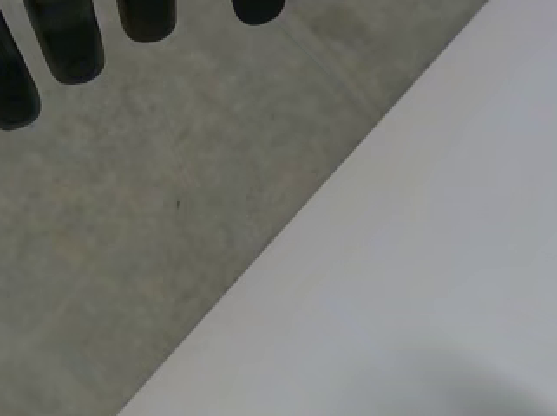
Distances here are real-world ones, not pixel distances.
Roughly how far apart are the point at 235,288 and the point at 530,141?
0.346 meters

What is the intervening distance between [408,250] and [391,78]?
300 millimetres

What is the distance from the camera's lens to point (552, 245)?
0.379 m

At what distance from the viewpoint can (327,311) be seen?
0.519 meters

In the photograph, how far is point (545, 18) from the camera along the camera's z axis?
0.602 metres

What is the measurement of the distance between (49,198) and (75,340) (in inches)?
5.85

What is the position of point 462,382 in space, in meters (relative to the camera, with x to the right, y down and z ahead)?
(0.096, 0.092, 0.350)

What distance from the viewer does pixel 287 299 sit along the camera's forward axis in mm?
591

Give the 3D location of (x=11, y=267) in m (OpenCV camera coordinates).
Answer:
(-0.261, 0.059, 0.661)

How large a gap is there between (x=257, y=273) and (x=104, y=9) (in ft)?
0.964

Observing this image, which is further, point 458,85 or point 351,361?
point 458,85

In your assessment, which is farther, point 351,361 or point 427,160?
point 427,160

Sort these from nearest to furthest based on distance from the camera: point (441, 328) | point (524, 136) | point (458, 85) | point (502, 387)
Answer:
1. point (502, 387)
2. point (441, 328)
3. point (524, 136)
4. point (458, 85)

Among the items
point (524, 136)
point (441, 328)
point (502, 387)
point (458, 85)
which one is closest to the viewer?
point (502, 387)

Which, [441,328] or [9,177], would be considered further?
[9,177]

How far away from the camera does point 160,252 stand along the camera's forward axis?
0.699 meters

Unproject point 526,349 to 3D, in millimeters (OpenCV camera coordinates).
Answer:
(124, 71, 335)

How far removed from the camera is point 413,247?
491 millimetres

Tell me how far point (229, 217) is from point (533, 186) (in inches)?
13.80

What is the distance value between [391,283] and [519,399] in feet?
0.560

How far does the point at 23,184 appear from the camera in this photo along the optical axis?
653mm

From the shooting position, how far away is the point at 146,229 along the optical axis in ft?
2.269

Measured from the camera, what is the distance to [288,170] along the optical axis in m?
0.723
